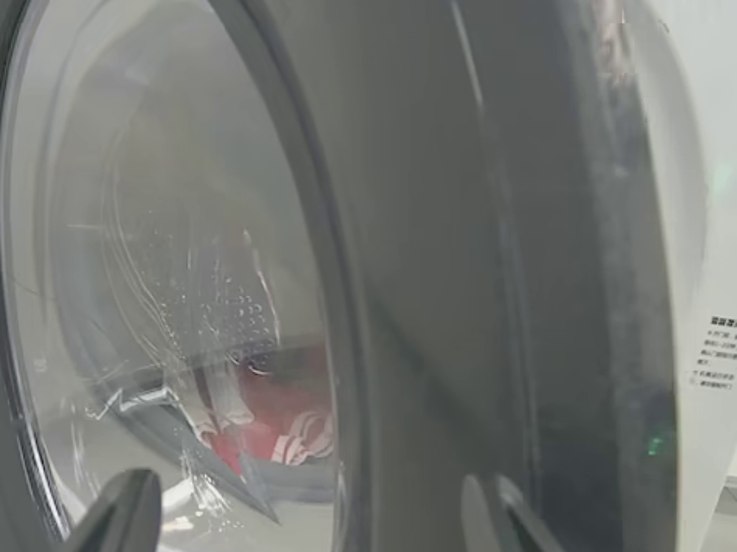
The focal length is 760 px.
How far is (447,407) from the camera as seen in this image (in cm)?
11.3

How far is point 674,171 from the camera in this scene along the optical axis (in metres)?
0.447

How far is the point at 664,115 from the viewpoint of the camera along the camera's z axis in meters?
0.441

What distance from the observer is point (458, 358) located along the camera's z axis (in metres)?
0.110

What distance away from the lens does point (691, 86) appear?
43.9 centimetres

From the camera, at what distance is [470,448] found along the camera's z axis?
0.110 metres

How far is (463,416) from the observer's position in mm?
111

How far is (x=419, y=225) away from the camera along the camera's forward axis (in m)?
0.112
